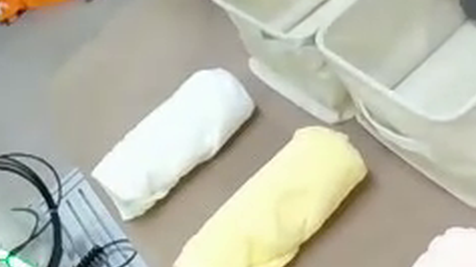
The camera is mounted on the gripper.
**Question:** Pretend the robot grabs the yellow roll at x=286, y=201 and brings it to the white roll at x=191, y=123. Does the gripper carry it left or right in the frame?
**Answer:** Left.

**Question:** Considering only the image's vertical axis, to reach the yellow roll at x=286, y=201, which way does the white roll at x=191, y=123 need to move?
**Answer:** Down.

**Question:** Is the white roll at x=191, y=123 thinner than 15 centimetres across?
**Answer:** Yep.

